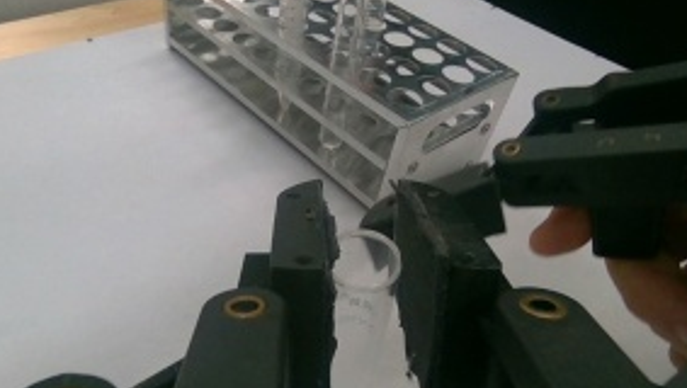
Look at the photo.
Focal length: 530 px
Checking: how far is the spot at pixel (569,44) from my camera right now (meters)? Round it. The depth is 0.55 meters.
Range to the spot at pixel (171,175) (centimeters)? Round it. Estimated at 32 centimeters.
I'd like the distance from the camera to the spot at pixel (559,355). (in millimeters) Around 63 millimeters.
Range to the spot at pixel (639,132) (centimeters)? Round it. That's 14 centimeters.
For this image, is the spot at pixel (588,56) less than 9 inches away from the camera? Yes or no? no
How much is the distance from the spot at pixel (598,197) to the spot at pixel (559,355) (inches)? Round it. Roughly 4 inches in a straight line.
